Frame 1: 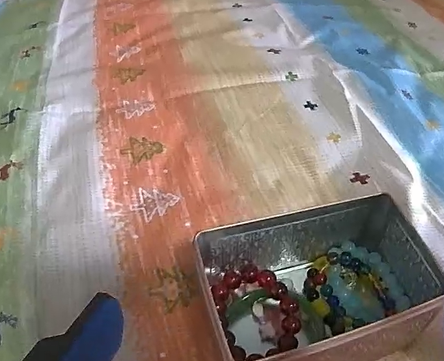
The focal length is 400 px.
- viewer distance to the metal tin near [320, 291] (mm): 278
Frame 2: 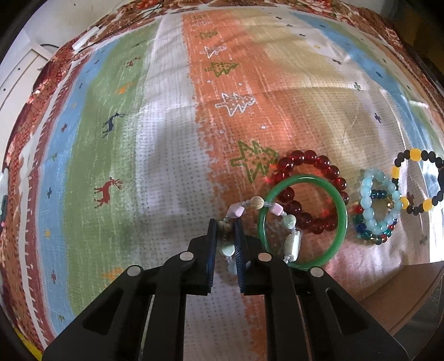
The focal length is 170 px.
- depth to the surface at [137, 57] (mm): 216
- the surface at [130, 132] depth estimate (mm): 155
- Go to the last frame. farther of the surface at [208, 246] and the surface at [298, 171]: surface at [298, 171]
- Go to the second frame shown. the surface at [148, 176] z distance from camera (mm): 138
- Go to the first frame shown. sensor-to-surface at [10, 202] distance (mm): 327
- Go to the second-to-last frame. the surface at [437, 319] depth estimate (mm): 253
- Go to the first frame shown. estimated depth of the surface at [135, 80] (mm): 465
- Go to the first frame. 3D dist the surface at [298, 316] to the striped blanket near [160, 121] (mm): 250
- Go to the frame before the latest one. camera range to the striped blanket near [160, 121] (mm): 417
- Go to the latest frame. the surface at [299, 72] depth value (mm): 174
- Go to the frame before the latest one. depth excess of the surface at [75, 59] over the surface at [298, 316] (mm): 238
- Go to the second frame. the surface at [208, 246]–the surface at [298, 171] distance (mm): 97
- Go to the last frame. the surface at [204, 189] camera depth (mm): 133
